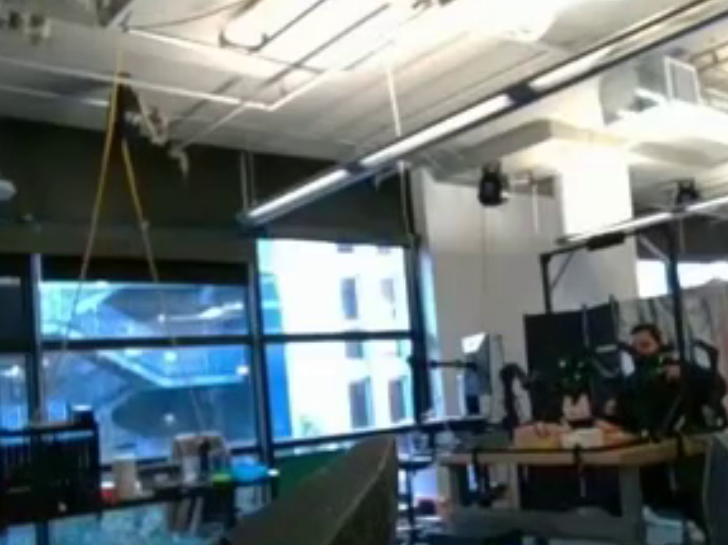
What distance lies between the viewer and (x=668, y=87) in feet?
12.735

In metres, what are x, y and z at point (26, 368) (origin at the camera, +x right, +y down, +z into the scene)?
(-1.489, 0.443, 3.961)

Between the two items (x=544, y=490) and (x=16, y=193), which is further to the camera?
(x=16, y=193)

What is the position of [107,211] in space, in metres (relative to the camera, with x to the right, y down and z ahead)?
(-1.241, -0.288, 4.390)

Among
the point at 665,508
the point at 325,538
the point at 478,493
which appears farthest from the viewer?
the point at 478,493

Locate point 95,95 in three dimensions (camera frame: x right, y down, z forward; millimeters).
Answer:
(-1229, -816, 4198)

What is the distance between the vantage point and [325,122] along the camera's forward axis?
4588mm

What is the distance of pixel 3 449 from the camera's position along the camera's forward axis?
3219mm

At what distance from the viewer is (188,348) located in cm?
436.3

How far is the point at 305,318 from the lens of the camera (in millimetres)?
4711

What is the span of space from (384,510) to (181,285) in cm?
445.8

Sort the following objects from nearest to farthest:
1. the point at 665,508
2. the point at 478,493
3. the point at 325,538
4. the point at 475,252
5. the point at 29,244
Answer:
the point at 325,538
the point at 665,508
the point at 478,493
the point at 29,244
the point at 475,252

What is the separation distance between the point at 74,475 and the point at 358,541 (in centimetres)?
343.6

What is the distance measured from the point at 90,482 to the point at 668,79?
3.084 meters

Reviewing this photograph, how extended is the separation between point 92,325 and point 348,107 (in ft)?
5.467

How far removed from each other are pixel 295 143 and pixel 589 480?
8.538ft

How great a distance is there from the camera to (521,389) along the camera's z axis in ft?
12.150

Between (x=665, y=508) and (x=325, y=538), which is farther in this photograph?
(x=665, y=508)

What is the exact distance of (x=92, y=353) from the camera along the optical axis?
164.33 inches

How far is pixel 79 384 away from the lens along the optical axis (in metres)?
4.107

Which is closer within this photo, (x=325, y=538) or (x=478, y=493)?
(x=325, y=538)

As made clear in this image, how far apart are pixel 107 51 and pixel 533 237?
255.8 centimetres

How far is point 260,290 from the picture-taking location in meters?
4.598
